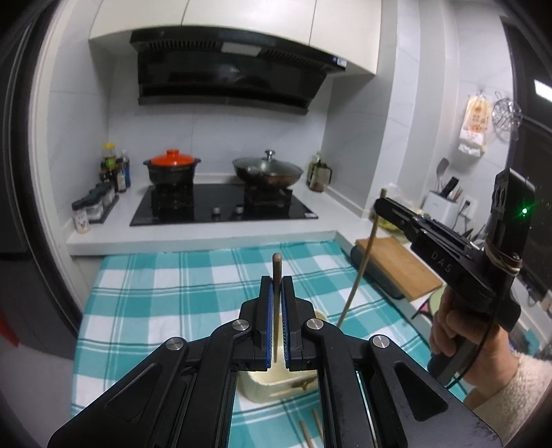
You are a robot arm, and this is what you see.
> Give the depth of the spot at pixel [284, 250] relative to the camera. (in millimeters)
742 mm
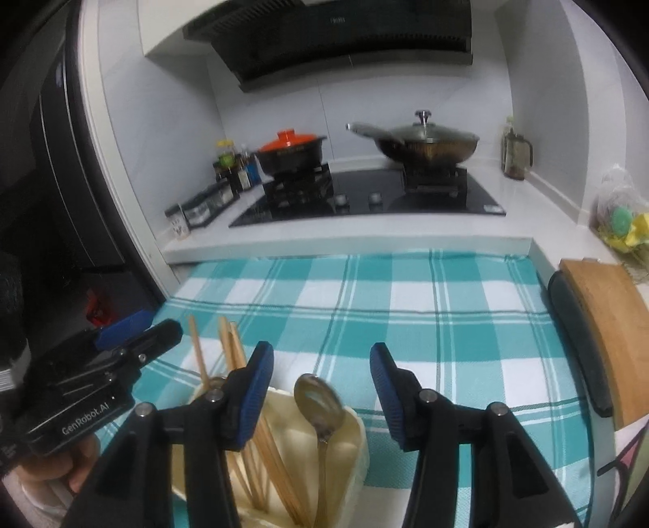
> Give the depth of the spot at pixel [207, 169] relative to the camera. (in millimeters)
881 mm
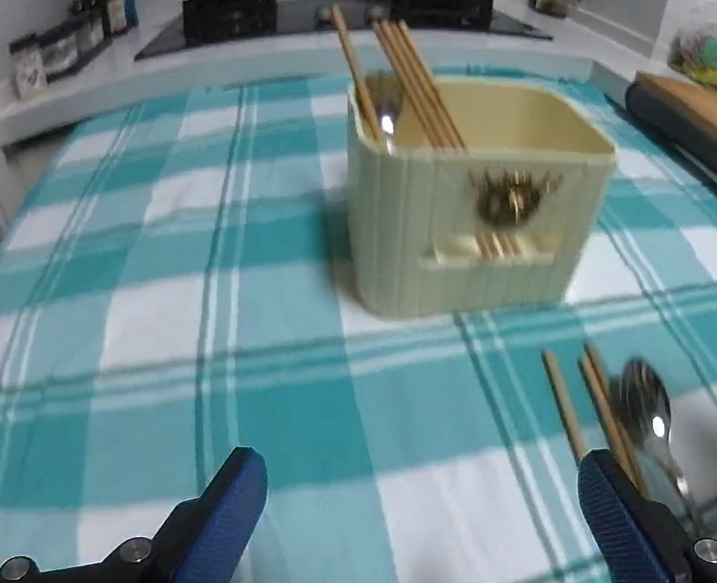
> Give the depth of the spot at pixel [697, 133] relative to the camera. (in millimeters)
472 mm
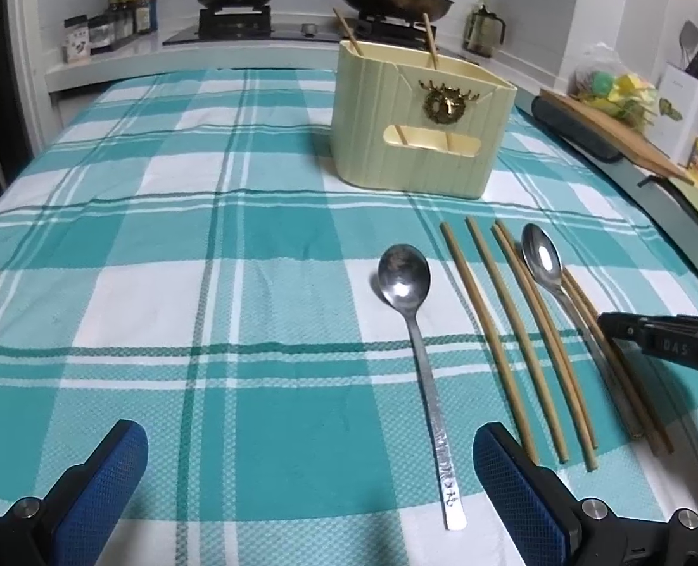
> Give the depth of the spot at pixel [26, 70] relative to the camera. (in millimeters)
479 mm
